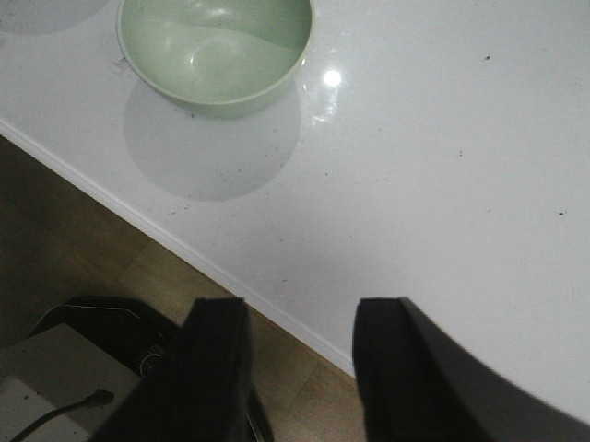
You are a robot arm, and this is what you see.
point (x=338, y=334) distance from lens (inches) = 12.3
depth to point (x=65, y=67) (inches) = 14.4
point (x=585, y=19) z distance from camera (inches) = 15.4
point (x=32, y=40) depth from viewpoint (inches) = 14.7
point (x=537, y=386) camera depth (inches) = 12.1
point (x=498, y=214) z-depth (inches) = 13.4
